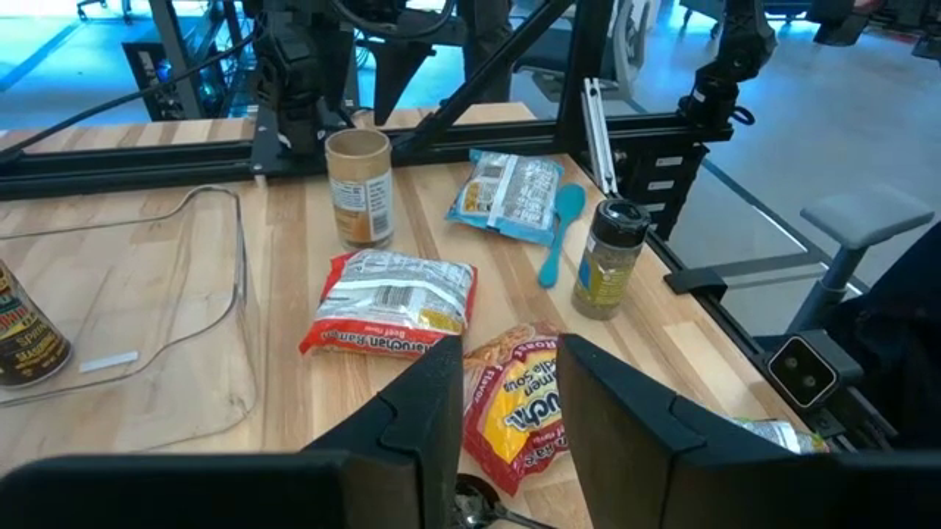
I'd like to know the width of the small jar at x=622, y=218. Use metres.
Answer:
0.041 metres
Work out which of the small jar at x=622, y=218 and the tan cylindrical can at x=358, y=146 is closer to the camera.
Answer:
The small jar
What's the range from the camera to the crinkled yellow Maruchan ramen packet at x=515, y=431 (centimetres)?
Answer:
29.7 centimetres
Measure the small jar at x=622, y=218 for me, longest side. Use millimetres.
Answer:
110 millimetres
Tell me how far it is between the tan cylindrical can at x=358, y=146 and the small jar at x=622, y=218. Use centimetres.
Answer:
25.2 centimetres
